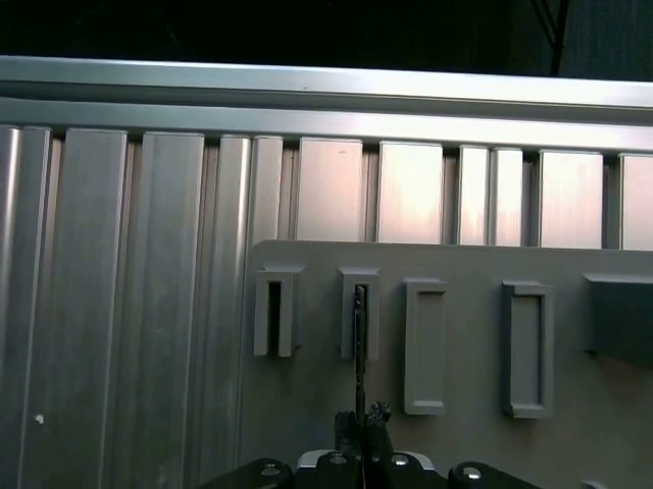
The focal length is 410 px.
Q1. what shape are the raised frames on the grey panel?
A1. tall, narrow rectangles

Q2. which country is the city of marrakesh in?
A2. morocco

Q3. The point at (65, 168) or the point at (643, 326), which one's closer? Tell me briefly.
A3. The point at (643, 326), by the look of it.

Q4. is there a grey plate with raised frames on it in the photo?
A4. yes, there's a grey plate with several raised frames on it.

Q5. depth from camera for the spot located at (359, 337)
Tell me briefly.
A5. It's 171 mm away.

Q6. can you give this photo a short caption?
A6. gripper in front of a slotted grey panel

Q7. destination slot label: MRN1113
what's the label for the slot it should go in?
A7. the slot's label is MRN1113.

